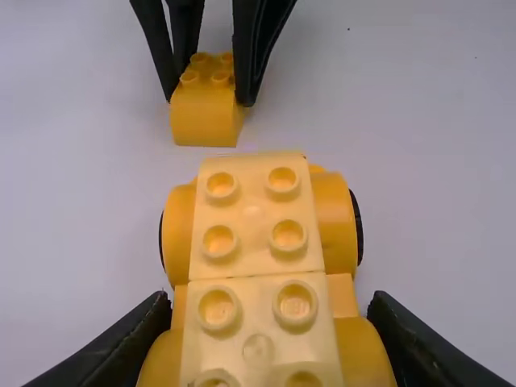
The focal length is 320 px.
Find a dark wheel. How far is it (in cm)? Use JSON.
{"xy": [353, 199], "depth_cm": 9.6}
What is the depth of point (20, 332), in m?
0.12
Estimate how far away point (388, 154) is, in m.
0.14
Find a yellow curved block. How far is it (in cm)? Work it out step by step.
Location: (206, 116)
Opposite edges: (171, 99), (235, 99)
Apparent size = 235 - 171 = 64 px
Actual size ~ 3.1 cm
Depth = focal length * actual size / apparent size = 320 * 3.1 / 64 = 15.5 cm
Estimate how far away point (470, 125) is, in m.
0.14
